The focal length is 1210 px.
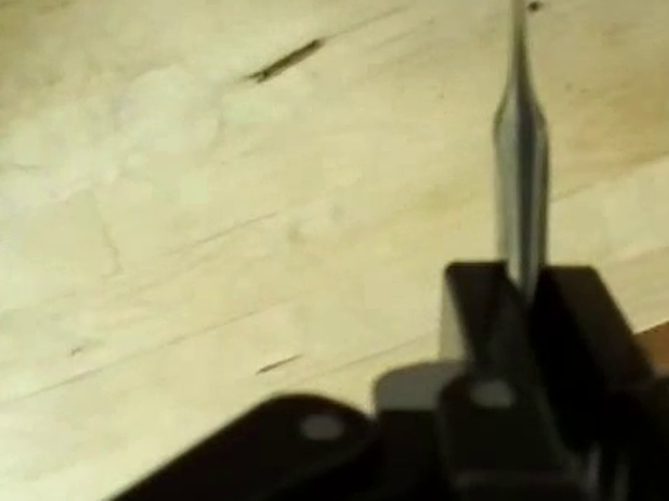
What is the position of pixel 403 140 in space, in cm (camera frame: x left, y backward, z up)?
(-1.8, -32.0, 2.9)

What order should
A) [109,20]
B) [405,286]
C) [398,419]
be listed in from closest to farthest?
[398,419] < [109,20] < [405,286]

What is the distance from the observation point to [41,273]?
31.3 cm

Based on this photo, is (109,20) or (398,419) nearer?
(398,419)

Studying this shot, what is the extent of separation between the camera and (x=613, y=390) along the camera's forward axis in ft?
0.448

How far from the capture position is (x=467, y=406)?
0.127 m

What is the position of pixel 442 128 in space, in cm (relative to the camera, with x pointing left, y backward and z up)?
(-2.9, -32.1, 3.2)

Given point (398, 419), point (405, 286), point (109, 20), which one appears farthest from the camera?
point (405, 286)

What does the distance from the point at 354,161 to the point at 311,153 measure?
0.038 ft

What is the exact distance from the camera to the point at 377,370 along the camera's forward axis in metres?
0.331

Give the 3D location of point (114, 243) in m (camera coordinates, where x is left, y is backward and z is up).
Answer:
(0.058, -0.315, 0.002)

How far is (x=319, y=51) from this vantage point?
31.2 centimetres

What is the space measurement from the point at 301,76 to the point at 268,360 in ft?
0.253

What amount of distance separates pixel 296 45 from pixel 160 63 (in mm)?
36

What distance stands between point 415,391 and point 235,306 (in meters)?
0.184

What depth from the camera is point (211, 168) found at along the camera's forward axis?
31.4 cm

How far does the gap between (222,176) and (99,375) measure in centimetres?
6.3

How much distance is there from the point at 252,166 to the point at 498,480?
0.216 m

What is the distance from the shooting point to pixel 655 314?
338 mm

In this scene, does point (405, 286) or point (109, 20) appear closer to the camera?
point (109, 20)

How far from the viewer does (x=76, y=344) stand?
319 mm

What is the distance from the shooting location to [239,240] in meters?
0.319
